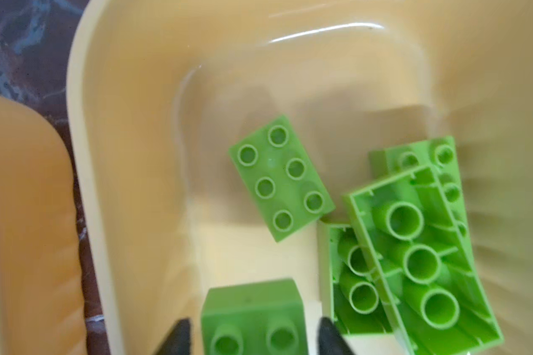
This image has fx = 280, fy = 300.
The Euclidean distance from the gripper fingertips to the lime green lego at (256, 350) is 1.3 centimeters.
